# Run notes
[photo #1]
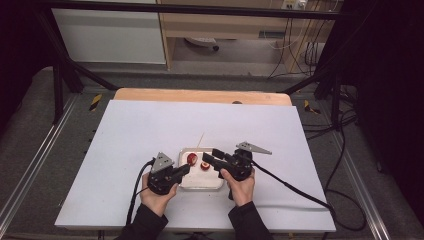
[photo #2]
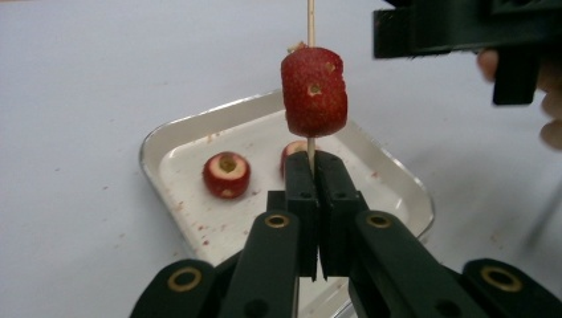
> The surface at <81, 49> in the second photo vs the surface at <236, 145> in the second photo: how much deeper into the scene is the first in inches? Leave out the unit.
1.7
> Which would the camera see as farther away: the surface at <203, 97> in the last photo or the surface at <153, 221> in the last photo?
surface at <203, 97> in the last photo
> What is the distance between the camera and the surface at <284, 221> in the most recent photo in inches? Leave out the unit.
2.6
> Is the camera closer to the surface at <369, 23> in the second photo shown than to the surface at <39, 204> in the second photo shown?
no
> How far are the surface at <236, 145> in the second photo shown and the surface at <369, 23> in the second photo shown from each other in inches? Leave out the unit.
12.9
